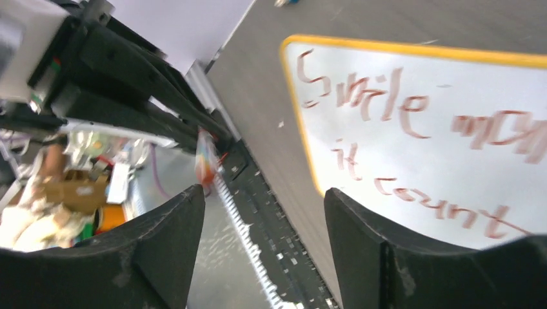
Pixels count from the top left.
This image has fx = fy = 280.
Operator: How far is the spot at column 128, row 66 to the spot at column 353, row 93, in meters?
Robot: About 0.204 meters.
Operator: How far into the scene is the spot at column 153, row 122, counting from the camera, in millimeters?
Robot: Estimated at 208 millimeters.
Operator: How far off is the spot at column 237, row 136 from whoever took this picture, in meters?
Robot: It's 0.677 meters away.
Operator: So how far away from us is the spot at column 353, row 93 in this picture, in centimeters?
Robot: 28.1 centimeters or so.
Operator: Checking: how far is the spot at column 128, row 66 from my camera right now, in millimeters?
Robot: Close to 180 millimeters.
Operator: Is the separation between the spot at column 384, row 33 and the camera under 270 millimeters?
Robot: no
